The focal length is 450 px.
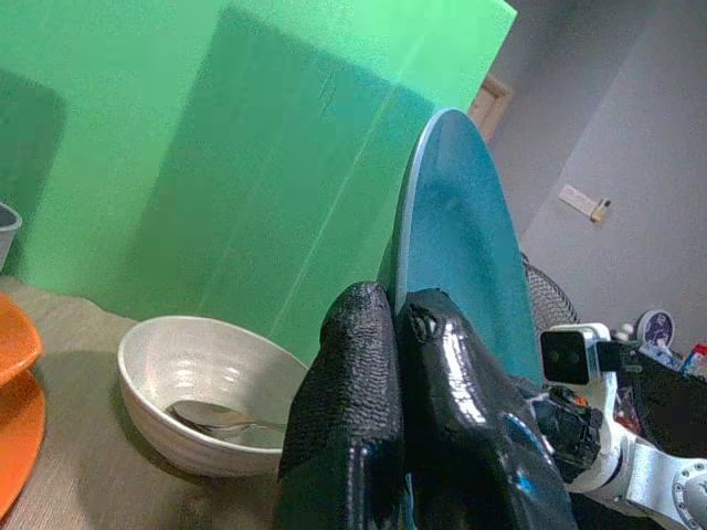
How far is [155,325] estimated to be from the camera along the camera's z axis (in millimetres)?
360

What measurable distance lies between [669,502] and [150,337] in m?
0.419

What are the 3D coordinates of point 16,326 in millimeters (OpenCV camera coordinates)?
(-210, 36, 274)

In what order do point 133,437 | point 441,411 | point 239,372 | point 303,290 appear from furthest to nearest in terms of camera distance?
point 303,290 > point 239,372 > point 133,437 > point 441,411

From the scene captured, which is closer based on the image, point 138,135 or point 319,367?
point 319,367

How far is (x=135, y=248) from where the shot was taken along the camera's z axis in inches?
17.74

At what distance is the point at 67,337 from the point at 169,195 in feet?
0.517

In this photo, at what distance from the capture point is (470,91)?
0.508m

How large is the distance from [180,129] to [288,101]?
0.110 meters

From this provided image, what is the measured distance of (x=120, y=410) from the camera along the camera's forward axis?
33.7cm

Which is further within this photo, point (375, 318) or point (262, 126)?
point (262, 126)

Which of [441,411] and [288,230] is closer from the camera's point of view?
[441,411]

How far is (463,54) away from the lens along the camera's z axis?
0.493 metres

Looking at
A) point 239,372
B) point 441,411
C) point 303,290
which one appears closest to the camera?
point 441,411

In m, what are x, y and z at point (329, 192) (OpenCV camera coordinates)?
(-0.030, -0.081, 0.494)

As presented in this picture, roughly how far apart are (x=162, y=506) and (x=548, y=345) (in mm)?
299

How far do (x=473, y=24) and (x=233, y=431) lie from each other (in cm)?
47.2

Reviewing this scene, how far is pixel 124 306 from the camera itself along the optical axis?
46.5 centimetres

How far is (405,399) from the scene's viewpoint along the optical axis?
0.232ft

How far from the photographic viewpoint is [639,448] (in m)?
0.341

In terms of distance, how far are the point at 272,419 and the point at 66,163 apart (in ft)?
0.982

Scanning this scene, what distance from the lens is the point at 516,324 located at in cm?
27.6

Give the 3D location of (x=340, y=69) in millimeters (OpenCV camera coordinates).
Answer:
(-17, -203, 460)
